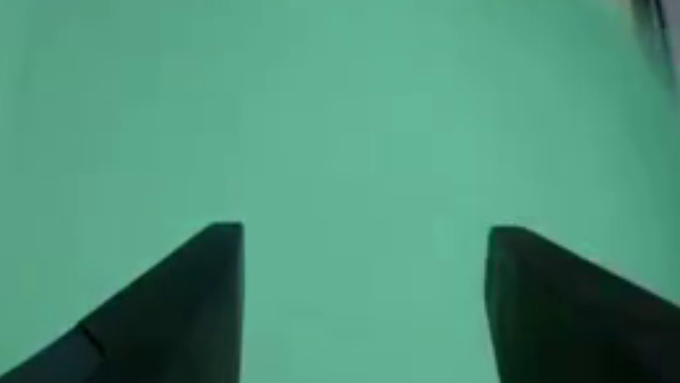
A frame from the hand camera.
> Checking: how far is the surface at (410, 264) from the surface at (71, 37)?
101mm
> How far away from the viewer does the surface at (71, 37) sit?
205mm
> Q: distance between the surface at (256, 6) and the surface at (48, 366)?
184mm
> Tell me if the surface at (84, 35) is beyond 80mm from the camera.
yes
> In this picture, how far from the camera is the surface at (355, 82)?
240mm
